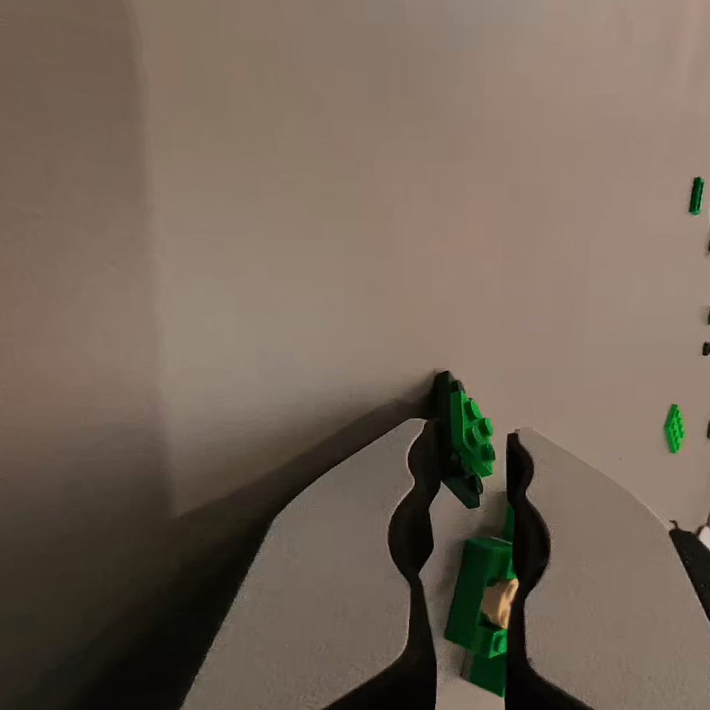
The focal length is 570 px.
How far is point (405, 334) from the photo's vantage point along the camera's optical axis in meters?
0.137

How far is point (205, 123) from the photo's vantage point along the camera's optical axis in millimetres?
102

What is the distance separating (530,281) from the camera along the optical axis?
174 millimetres

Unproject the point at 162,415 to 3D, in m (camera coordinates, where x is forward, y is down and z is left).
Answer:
(0.099, 0.011, 0.029)

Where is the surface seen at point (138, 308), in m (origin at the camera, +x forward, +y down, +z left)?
(0.096, -0.005, 0.030)

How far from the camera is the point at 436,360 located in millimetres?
145

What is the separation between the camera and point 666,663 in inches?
2.32

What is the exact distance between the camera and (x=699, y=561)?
0.243 ft

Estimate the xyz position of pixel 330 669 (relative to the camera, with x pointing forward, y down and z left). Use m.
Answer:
(0.066, 0.039, 0.003)

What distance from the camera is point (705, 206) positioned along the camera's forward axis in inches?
11.52

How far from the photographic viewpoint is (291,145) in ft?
0.370

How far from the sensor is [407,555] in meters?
0.091
